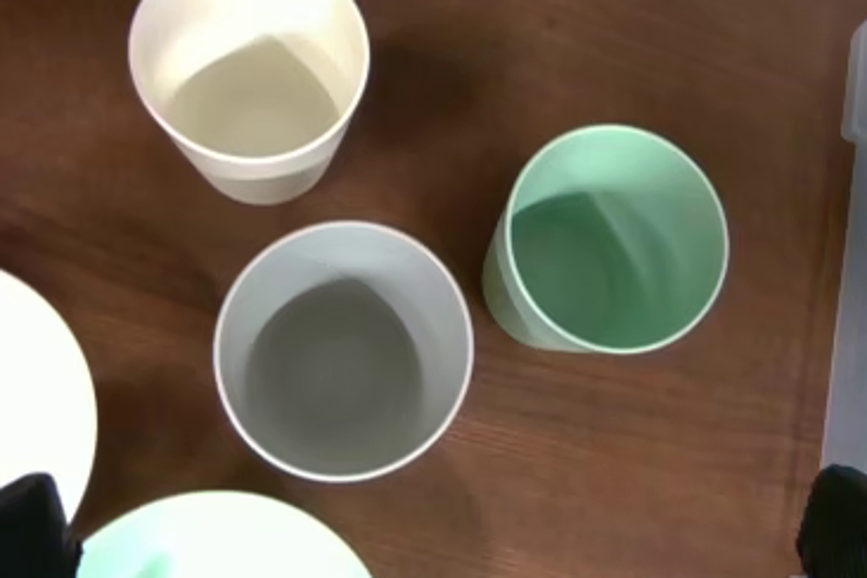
If someone named the wrong side of the green cup near (x=609, y=242) for the grey cup near (x=344, y=349) from the camera's view, which side would the error say: left or right? -> right
Knock the green cup near (x=609, y=242) into the grey cup near (x=344, y=349): which way does the grey cup near (x=344, y=349) go on camera, left or right? -> left
If the cream cup near (x=249, y=69) were pushed a little toward the left edge of the frame, would it get farther from the centre? -> yes
Plotting raw top-origin pixel (x, y) centers on a standard y-up chart, which point sits nearer the chart's top, the cream cup near (x=249, y=69) or the grey cup near (x=344, y=349)? -> the grey cup
